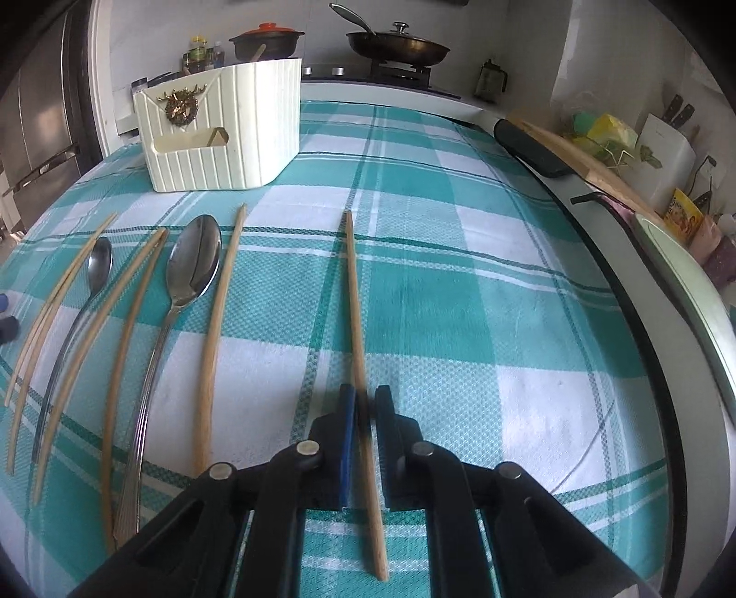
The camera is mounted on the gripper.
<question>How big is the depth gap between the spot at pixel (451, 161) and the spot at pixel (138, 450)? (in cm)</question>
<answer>around 24 centimetres</answer>
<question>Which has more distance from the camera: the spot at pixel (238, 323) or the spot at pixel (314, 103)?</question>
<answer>the spot at pixel (314, 103)</answer>
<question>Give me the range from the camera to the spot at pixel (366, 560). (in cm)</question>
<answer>around 8 centimetres</answer>
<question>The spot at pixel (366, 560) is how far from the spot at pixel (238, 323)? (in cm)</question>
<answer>around 13 centimetres</answer>
